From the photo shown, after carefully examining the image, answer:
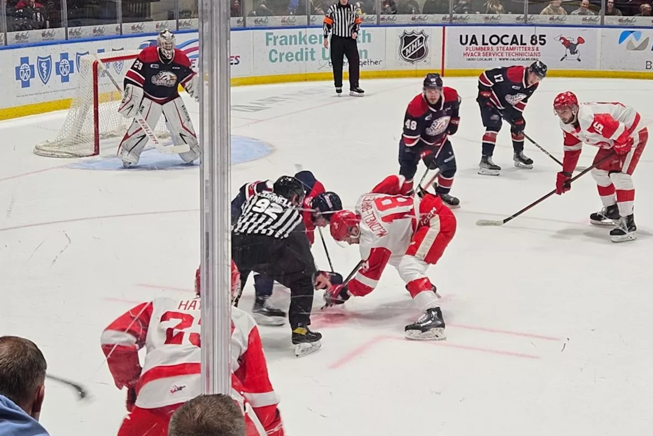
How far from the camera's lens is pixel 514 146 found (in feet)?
42.4

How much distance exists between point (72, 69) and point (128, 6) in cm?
524

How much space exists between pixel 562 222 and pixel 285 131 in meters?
4.21

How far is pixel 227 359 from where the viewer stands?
352cm

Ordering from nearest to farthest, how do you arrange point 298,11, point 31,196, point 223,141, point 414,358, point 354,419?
point 223,141, point 354,419, point 414,358, point 31,196, point 298,11

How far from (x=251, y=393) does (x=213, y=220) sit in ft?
2.39

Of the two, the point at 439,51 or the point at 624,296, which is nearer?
the point at 624,296

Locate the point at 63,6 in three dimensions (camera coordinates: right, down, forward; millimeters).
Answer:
(-1342, -1079, 10487)

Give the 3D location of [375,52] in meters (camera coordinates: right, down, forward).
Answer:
(0.48, -1.63, 20.21)

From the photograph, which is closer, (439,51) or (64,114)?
(64,114)

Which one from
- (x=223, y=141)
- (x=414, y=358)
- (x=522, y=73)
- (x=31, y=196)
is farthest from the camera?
(x=522, y=73)

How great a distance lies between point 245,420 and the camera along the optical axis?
3890 mm

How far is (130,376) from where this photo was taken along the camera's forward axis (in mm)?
4198

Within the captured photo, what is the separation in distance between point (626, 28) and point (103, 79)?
9772mm

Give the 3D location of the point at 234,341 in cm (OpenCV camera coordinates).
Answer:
(-17, 23, 391)

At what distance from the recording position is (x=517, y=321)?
7.10 metres

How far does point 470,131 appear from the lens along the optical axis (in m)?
15.2

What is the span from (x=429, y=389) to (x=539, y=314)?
1.51 metres

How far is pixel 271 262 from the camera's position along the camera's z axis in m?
5.53

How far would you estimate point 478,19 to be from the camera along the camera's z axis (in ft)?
70.4

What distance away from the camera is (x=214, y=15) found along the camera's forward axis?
3.28 meters

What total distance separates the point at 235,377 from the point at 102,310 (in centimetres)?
228

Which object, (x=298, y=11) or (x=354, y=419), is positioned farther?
(x=298, y=11)
